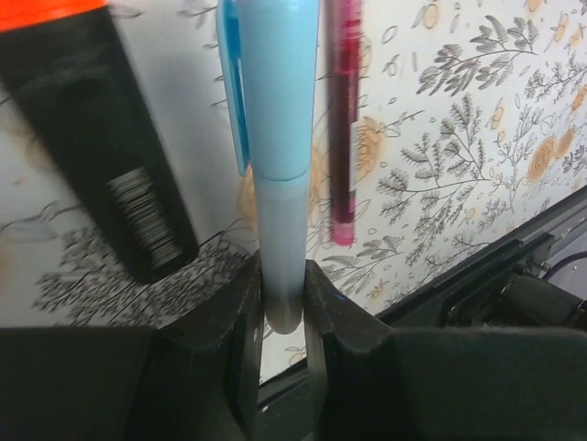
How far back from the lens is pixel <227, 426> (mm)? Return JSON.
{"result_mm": 65}

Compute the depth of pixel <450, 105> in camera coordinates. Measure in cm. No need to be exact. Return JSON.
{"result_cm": 19}

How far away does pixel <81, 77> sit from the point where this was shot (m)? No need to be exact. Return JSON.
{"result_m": 0.08}

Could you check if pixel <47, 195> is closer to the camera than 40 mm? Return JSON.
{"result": false}

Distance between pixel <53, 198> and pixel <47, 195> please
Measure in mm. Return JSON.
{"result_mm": 2}

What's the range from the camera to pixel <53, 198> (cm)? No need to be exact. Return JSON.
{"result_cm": 10}

